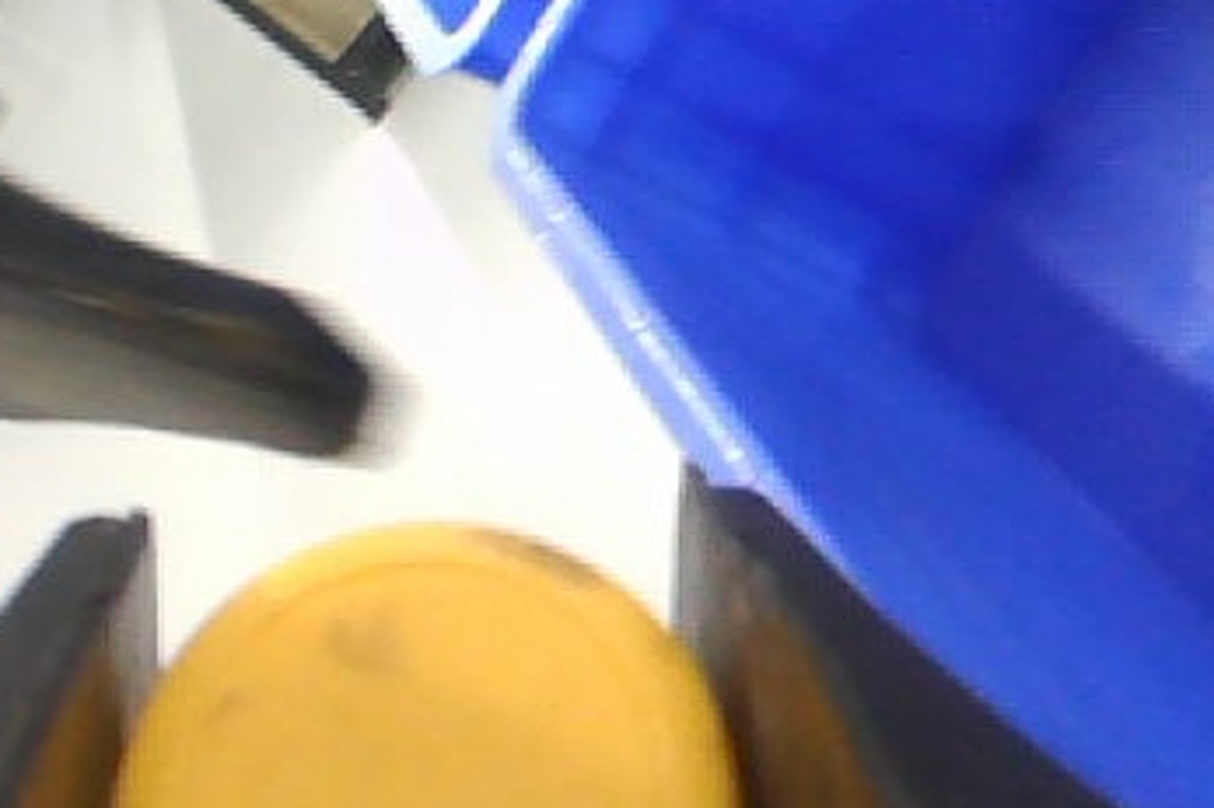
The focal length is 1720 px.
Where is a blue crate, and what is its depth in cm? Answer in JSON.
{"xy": [1107, 341], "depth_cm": 49.1}
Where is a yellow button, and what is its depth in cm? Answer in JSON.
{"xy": [432, 792], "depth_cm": 9.7}
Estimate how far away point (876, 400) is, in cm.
44.9
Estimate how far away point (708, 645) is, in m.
0.10
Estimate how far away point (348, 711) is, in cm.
10.1
